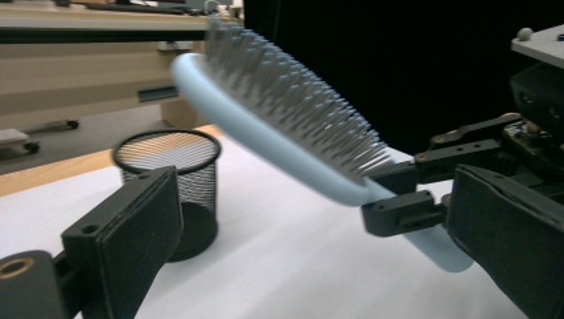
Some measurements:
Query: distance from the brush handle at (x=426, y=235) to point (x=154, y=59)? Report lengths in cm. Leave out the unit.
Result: 150
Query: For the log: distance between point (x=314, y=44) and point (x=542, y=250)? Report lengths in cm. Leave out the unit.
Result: 156
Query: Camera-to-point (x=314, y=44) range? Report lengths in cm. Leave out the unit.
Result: 150
